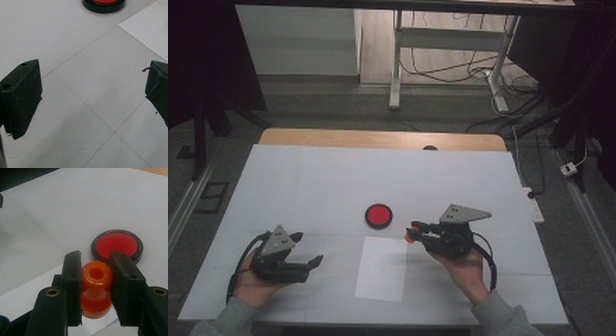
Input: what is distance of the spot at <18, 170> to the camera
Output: ~51.5 centimetres
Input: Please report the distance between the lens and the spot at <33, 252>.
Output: ~27.1 centimetres
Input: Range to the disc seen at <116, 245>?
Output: ~23.5 centimetres
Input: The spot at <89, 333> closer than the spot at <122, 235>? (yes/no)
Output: Yes
